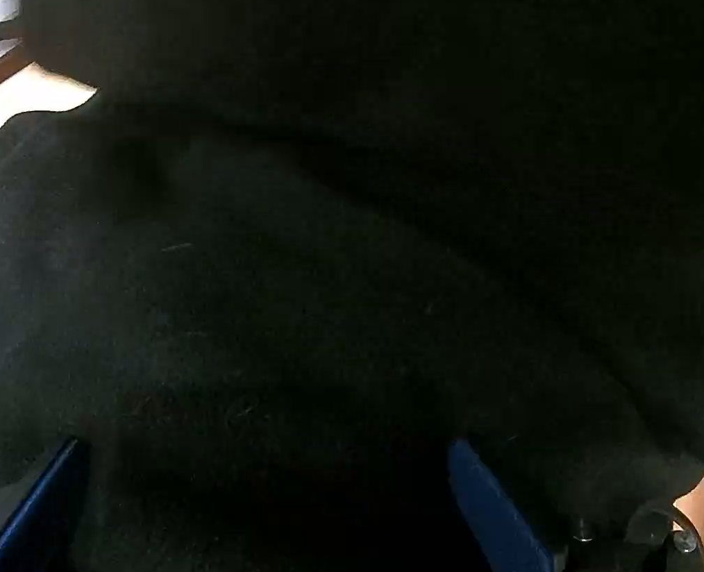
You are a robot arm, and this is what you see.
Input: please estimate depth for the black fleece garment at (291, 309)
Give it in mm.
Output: 165
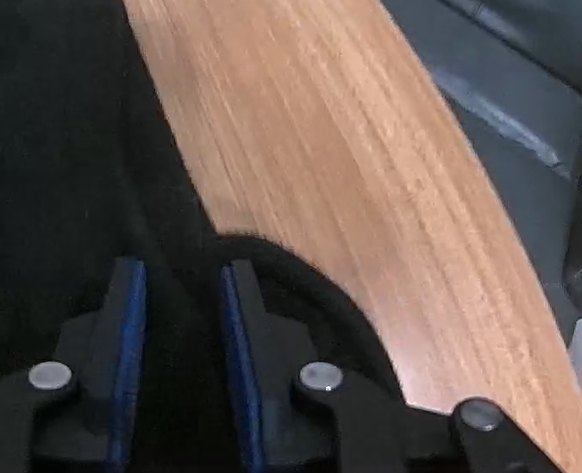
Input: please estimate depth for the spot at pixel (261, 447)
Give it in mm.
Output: 77
